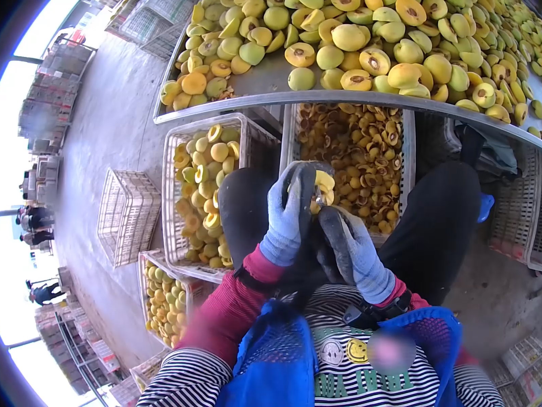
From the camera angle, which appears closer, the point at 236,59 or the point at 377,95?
the point at 377,95

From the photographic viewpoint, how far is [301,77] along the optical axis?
1.210 ft

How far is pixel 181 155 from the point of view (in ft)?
2.354

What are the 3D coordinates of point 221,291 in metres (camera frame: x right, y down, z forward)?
(-0.079, 0.134, 0.293)

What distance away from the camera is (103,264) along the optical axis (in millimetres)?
1611

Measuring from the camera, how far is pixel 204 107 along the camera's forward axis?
0.419m

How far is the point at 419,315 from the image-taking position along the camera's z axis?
0.180 meters

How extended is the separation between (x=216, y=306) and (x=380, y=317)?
24.5 cm

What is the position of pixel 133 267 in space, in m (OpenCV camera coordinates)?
(-1.094, 0.487, 1.318)

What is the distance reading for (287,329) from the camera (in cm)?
25.6

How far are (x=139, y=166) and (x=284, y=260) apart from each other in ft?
4.596

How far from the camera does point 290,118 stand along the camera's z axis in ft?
1.763

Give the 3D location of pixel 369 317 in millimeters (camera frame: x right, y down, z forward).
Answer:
(140, 167, 246)

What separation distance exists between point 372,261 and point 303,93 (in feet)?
0.985

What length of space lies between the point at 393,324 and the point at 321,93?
0.377 metres

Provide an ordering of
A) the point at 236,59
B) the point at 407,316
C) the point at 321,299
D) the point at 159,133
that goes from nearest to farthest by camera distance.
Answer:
the point at 407,316
the point at 321,299
the point at 236,59
the point at 159,133

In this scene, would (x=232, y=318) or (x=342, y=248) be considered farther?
(x=232, y=318)

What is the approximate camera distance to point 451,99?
0.243 metres

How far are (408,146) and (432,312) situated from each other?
16.33 inches

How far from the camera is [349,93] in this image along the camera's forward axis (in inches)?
11.91

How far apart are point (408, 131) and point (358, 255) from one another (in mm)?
410

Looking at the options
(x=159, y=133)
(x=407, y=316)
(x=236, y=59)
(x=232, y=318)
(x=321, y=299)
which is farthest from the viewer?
(x=159, y=133)
